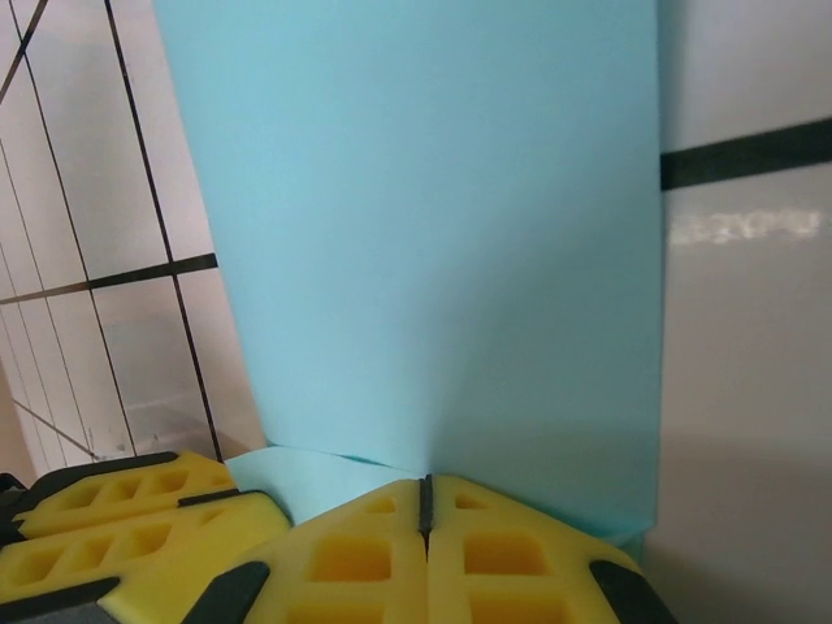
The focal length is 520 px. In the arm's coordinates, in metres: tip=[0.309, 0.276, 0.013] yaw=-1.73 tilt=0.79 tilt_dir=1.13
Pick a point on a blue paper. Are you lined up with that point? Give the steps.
Blue paper: pixel (429, 172)
Going straight down, the gripper lands at: (439, 499)
Gap right in the picture ≈ 0.001 m
Gap up in the picture ≈ 0.059 m
Picture right, in the arm's axes = (cos(yaw), sin(yaw)) = (cos(-1.73), sin(-1.73)) = (-0.159, -0.987)
Picture up, in the arm's axes = (-sin(yaw), cos(yaw)) = (0.987, -0.159)
Move = gap right * picture right + gap up * picture up = 0.001 * (-0.159, -0.987) + 0.059 * (0.987, -0.159) = (0.058, -0.010) m
Target = tip + move = (0.309, 0.276) + (0.058, -0.010) = (0.367, 0.266) m
Length of the move = sqrt(0.058^2 + (-0.010)^2) = 0.059 m
Lined up (within 0.02 m)? 0.059 >= 0.02, so no
